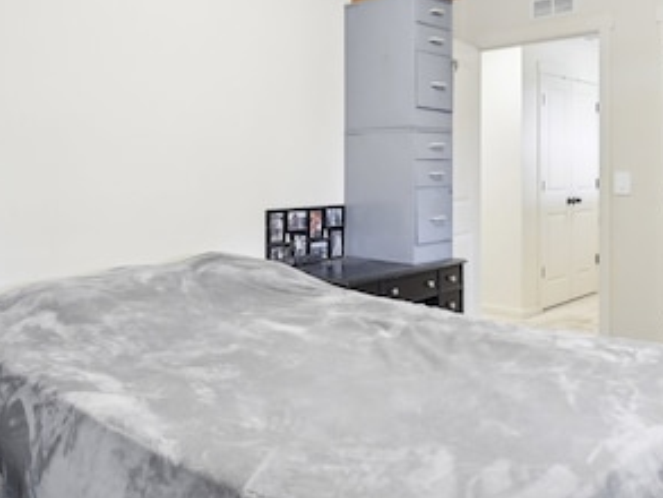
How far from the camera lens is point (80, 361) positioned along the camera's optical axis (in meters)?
1.78

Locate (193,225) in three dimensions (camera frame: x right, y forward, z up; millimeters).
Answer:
(-640, 2973, 115)

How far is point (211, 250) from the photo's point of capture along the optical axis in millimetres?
3057

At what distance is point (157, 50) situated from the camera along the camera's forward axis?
2749 mm

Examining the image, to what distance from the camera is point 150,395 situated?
1.57 metres

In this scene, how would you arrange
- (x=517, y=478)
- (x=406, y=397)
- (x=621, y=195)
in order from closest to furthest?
(x=517, y=478) < (x=406, y=397) < (x=621, y=195)

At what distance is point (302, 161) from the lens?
3.48 meters

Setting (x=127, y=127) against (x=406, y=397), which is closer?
(x=406, y=397)

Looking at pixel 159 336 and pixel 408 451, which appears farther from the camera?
pixel 159 336

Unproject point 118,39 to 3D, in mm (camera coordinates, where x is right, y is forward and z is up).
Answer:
(-895, 2604, 879)

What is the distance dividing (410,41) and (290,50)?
2.04ft

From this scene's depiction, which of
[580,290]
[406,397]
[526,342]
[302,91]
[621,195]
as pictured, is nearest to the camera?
[406,397]

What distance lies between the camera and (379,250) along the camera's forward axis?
364 cm

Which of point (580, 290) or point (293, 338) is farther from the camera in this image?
point (580, 290)

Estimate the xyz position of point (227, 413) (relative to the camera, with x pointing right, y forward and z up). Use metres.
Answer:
(-0.24, 1.49, -0.36)

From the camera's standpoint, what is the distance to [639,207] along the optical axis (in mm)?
4034

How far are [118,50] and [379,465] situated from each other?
206cm

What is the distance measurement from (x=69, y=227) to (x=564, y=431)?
6.27 feet

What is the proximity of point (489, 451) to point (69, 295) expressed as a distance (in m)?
1.47

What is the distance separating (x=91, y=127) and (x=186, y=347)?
1120 mm

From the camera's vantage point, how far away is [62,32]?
2418 millimetres

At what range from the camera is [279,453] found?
128 cm

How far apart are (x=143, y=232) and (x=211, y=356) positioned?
1071mm
